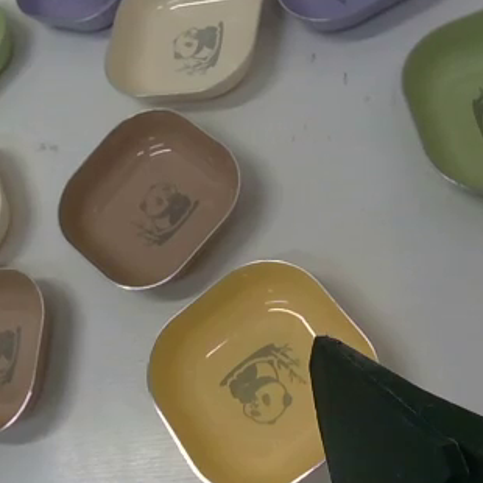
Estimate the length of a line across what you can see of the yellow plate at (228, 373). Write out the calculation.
Real size ~ 14.4 cm
Edges: (180, 446), (344, 312)
Size in the image = sqrt((344 - 180)**2 + (446 - 312)**2) = 212 px
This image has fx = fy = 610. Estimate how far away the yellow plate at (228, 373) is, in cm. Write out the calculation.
Depth = focal length * real size / size in the image = 610 * 14.4 / 212 = 41.4 cm
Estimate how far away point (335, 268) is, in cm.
45.0
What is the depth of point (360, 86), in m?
0.492
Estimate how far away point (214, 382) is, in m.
0.456
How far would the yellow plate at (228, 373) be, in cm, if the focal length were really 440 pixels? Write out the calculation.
Depth = focal length * real size / size in the image = 440 * 14.4 / 212 = 29.9 cm
